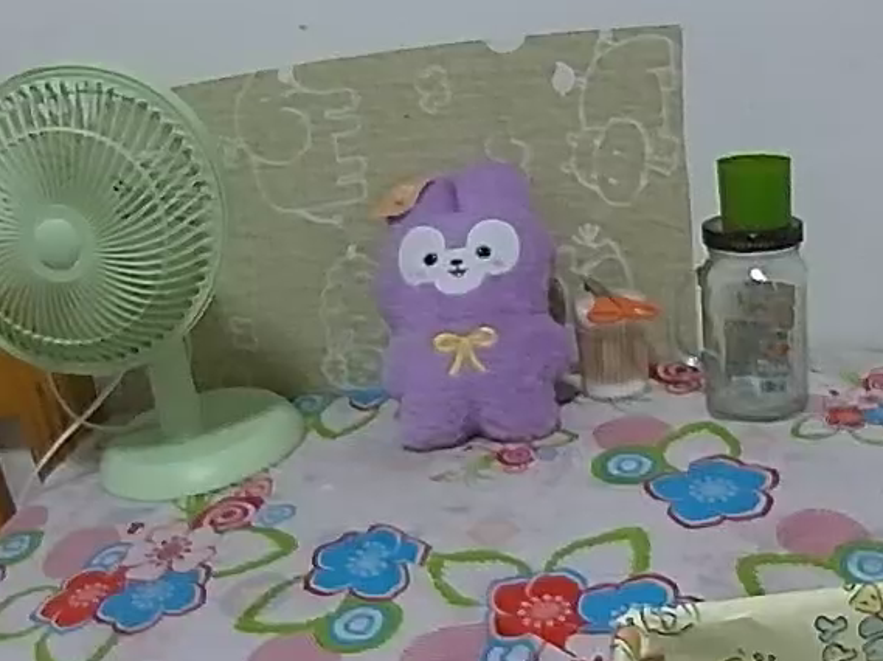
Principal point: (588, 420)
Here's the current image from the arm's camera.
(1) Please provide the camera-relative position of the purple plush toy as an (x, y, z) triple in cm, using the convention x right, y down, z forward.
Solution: (-7.6, -6.2, 67.2)
